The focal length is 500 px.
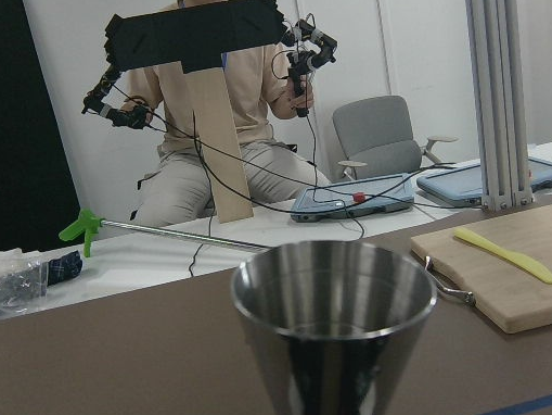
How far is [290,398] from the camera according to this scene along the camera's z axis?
0.208m

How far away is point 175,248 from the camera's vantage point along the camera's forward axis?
1.208 meters

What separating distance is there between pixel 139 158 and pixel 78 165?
0.287m

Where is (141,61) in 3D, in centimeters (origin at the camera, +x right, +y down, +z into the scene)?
(-32.5, -35.3, 121.8)

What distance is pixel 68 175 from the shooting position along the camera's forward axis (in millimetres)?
2411

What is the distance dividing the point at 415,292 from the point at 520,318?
0.273 metres

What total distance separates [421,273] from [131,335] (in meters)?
0.447

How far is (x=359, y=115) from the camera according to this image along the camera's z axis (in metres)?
2.511

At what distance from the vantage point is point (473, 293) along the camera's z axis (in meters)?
0.506

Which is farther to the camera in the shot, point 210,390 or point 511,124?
point 511,124

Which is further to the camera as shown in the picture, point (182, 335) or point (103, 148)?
point (103, 148)

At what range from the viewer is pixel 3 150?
7.615 ft

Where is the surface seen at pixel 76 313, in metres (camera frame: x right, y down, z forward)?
(-0.265, 0.140, 0.683)

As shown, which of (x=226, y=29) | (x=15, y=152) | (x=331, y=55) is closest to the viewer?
(x=226, y=29)

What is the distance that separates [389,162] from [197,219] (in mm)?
1363

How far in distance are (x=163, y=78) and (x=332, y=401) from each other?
1578mm

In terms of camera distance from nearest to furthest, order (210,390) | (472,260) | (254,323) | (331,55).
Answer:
(254,323) → (210,390) → (472,260) → (331,55)

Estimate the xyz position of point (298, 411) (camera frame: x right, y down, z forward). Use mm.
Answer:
(9, 82, 207)

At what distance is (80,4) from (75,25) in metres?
0.096

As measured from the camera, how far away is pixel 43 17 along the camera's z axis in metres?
2.295

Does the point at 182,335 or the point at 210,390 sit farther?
the point at 182,335

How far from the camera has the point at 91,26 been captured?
2.340 metres

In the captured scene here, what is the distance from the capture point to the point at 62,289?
1073mm
